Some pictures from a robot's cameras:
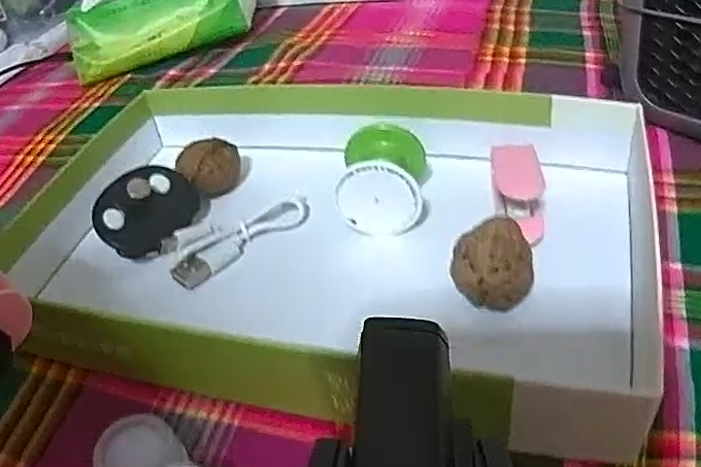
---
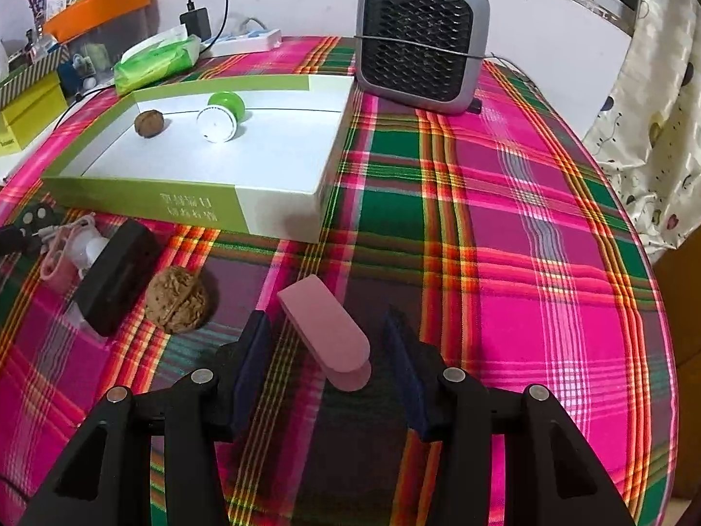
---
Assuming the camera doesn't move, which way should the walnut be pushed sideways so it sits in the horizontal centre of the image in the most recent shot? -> right
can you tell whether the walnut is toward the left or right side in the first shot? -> right
